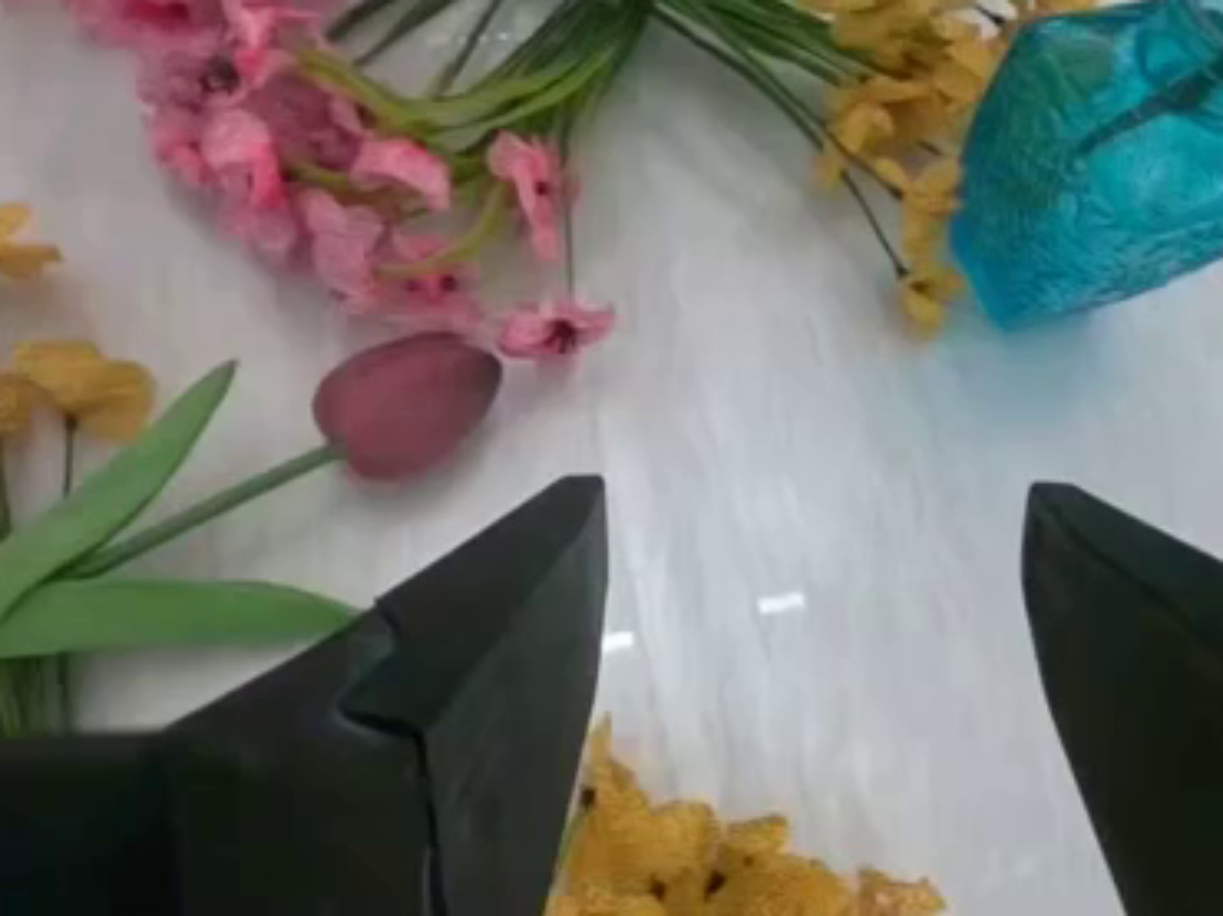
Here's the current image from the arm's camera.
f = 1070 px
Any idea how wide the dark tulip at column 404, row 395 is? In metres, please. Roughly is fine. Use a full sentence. The width across the dark tulip at column 404, row 395 works out to 0.04 metres.
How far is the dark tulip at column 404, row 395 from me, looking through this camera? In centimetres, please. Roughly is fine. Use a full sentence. The camera sees the dark tulip at column 404, row 395 at a depth of 26 centimetres.
